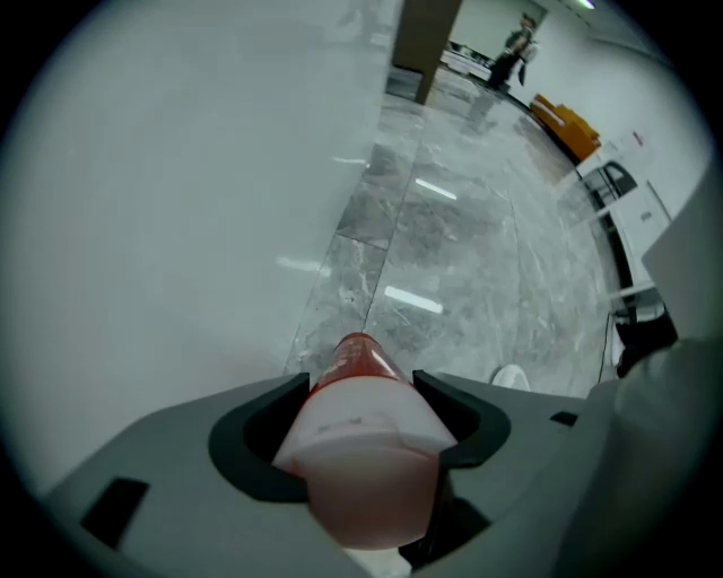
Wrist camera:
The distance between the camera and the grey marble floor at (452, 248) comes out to 0.379 m.
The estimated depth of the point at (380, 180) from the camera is 0.416 m.
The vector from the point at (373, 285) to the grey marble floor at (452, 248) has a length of 0.220 m.
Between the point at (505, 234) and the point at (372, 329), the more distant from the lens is the point at (505, 234).
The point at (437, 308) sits 0.339 m from the camera.
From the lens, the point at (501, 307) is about 0.353 m away.
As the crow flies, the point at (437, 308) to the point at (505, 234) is 0.359 m.
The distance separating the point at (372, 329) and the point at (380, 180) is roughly 0.389 m.
